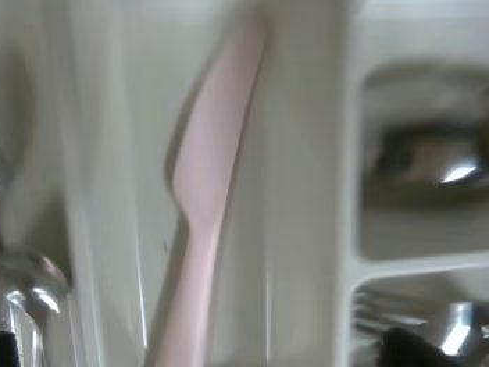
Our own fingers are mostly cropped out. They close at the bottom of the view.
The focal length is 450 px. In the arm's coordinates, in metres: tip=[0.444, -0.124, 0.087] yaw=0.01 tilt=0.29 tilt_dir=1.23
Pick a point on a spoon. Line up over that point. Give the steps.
Spoon: pixel (446, 155)
Spot straight below the gripper: (178, 237)
Offset right in the picture ~ 0.104 m
Offset up in the picture ~ 0.035 m
Picture right, in the arm's axes = (cos(yaw), sin(yaw)) = (cos(0.01), sin(0.01)) = (1.000, 0.010)
Picture up, in the arm's axes = (-sin(yaw), cos(yaw)) = (-0.010, 1.000)
Move = offset right * picture right + offset up * picture up = 0.104 * (1.000, 0.010) + 0.035 * (-0.010, 1.000) = (0.104, 0.036) m
Goal = tip + move = (0.444, -0.124) + (0.104, 0.036) = (0.548, -0.088) m
Distance to move = sqrt(0.104**2 + 0.036**2) = 0.110 m
Already lined up (within 0.02 m)? 0.110 >= 0.02, so no
